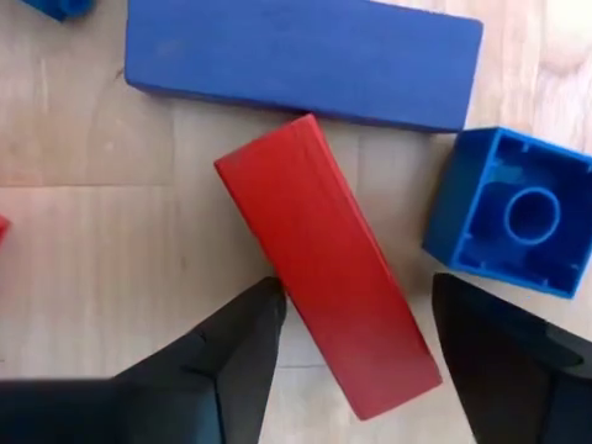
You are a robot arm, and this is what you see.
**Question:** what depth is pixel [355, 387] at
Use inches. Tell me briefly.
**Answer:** 3.4 in, roughly.

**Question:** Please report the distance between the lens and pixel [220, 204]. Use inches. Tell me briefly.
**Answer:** Somewhere near 3.5 in.

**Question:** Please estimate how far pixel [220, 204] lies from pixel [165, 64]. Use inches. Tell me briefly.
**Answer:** 1.2 in or so.

